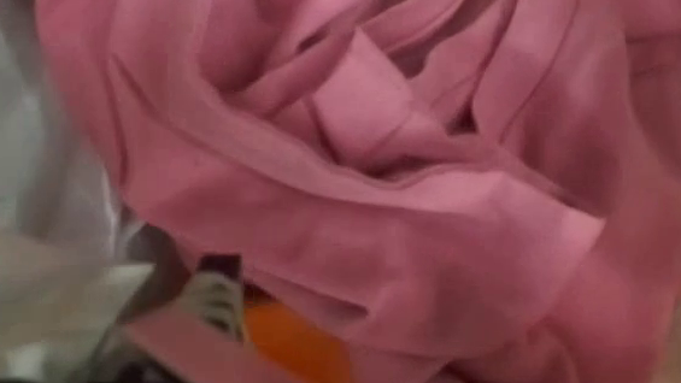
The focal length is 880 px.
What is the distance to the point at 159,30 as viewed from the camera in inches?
6.65

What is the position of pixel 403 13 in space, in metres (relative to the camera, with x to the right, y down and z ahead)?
(0.013, -0.038, 0.187)

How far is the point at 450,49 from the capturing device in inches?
7.77

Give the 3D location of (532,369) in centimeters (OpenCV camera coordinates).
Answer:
(4.5, 4.2, 21.3)

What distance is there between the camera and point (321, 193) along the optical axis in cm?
18.1

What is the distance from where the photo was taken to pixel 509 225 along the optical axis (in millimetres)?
191

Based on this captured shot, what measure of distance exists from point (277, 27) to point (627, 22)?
87 millimetres

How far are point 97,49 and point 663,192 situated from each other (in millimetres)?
134

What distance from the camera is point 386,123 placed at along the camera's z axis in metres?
0.179

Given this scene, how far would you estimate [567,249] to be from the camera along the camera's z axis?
197mm

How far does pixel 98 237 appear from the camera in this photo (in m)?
0.201

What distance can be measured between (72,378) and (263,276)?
0.212 feet

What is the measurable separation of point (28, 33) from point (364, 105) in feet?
0.238

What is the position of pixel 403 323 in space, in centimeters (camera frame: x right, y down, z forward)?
(1.4, 2.9, 19.8)

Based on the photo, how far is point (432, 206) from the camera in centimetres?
18.5

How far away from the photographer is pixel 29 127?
0.610 ft

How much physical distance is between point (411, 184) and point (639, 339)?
0.079 metres
